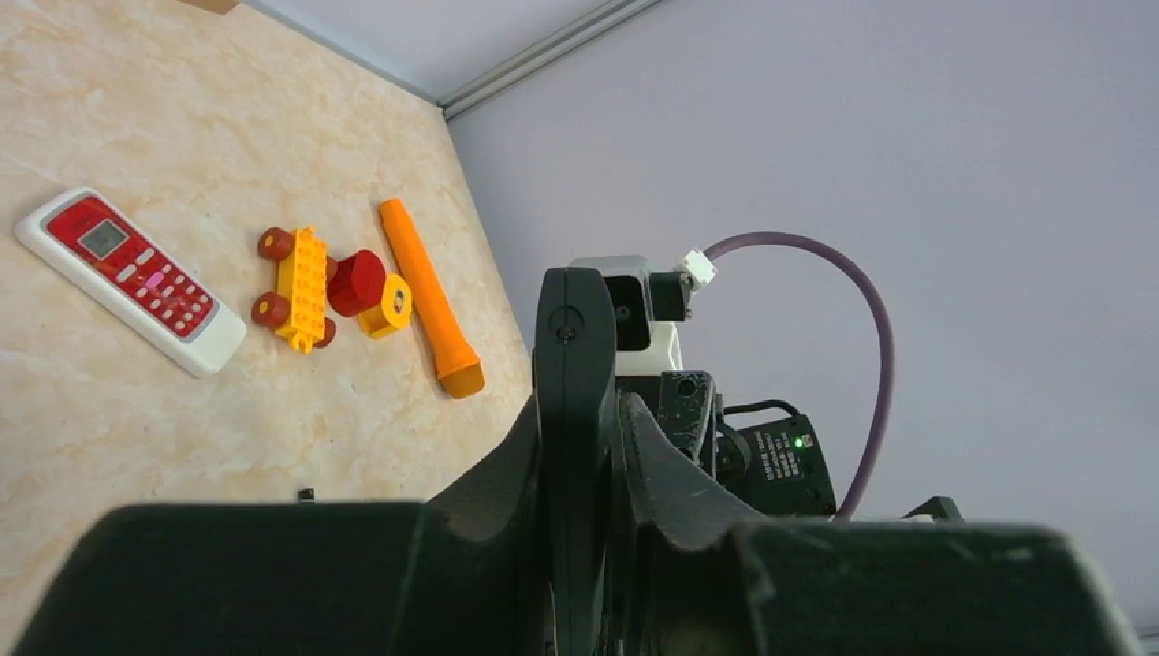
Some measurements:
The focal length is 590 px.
The image puts the white remote control at a depth of 347 mm.
In reality, the white remote control is 51 mm wide.
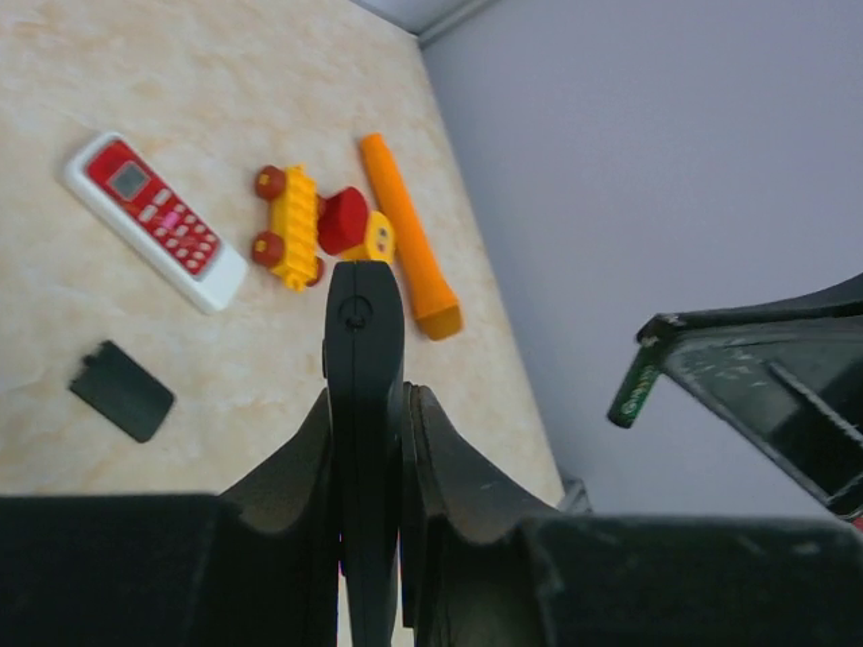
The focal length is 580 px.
The image puts the white-and-red remote at a depth of 365 mm.
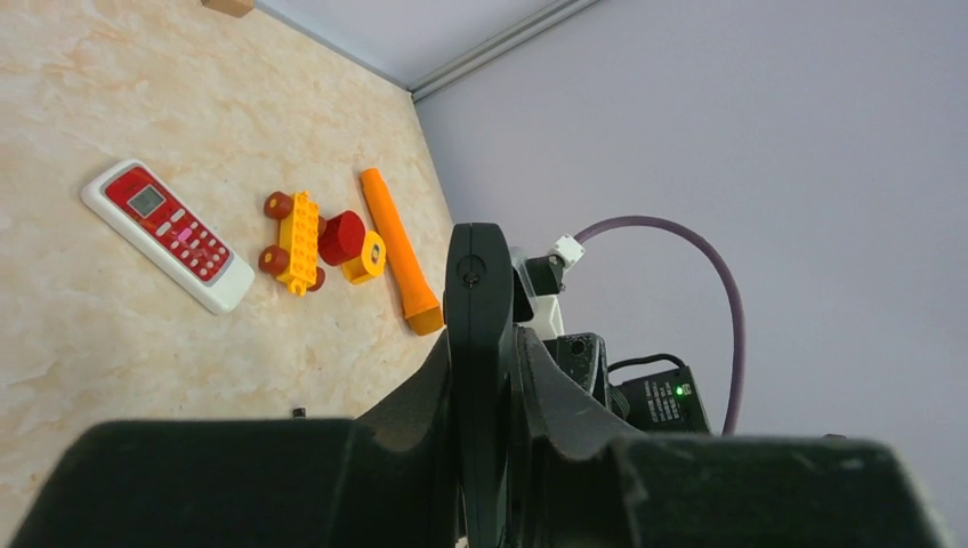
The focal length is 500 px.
The image puts the white remote control at a depth of 360 mm.
